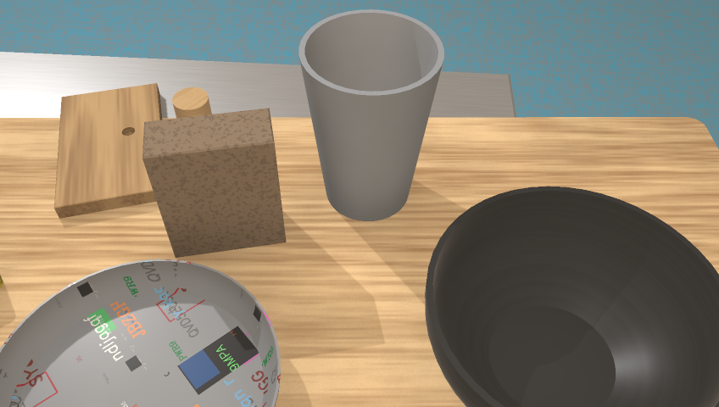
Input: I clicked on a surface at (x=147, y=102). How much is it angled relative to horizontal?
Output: approx. 0 deg
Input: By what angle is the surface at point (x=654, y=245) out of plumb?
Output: approx. 6 deg
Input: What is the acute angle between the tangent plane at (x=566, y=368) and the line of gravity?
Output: approx. 90 deg
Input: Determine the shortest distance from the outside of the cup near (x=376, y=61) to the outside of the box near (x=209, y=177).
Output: approx. 2 centimeters
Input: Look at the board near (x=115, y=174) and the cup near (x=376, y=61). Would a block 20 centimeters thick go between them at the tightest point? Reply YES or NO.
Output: NO
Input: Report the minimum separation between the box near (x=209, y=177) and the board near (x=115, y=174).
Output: approx. 2 centimeters
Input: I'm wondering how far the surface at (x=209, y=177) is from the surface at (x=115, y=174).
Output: approx. 10 centimeters
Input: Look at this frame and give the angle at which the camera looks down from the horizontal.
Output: approx. 48 deg
